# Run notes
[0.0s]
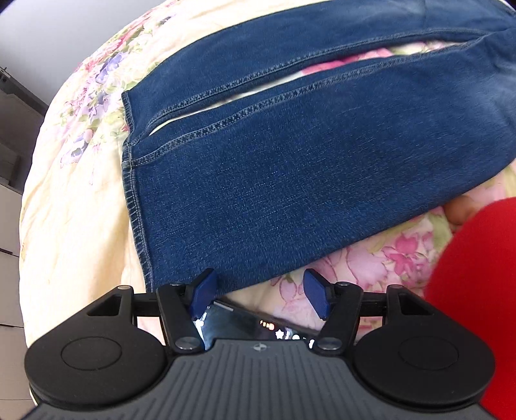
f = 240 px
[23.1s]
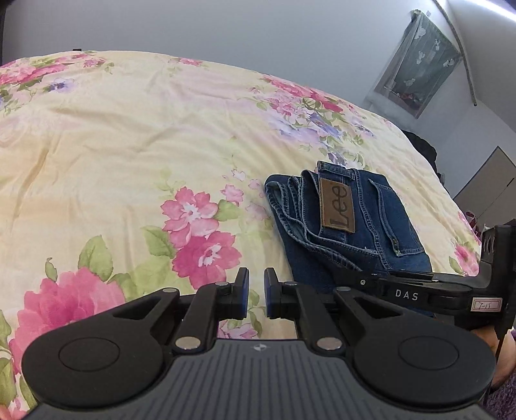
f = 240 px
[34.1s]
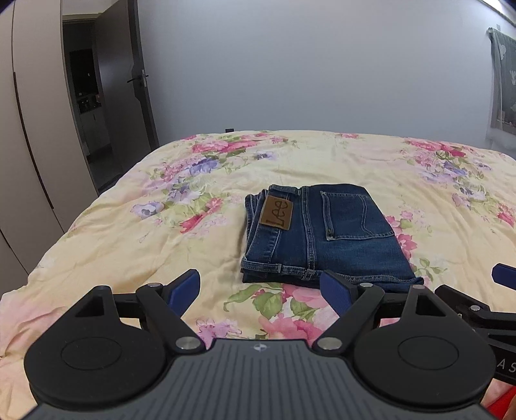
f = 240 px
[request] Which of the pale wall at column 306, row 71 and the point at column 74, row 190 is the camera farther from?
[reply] The pale wall at column 306, row 71 is the farther one.
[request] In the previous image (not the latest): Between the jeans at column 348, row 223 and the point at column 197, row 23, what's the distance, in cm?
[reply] Estimated: 168.7 cm.
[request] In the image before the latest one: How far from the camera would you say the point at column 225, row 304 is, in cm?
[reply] Around 9.5 cm.
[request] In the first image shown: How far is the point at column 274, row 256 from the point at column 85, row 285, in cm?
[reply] Just about 19.6 cm.
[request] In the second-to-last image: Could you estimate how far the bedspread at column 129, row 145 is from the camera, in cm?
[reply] The camera is 29.9 cm from the bedspread at column 129, row 145.
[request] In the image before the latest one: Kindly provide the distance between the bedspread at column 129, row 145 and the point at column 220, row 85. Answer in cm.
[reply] That's roughly 32.2 cm.
